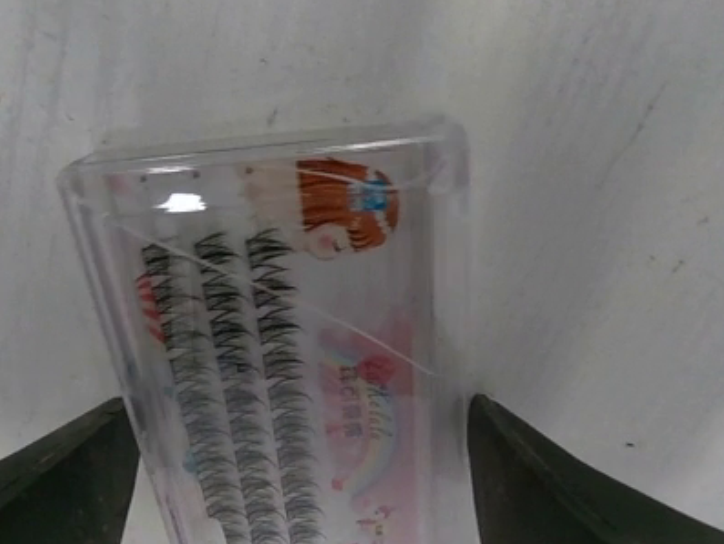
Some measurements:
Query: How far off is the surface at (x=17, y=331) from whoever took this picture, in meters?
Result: 0.132 m.
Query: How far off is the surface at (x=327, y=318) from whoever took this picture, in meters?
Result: 0.125 m.
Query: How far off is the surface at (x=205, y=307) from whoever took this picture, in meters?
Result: 0.123 m.
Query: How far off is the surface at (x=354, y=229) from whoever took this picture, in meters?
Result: 0.117 m.
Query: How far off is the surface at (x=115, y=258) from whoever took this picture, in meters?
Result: 0.121 m.
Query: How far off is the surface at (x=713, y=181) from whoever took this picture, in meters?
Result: 0.122 m.
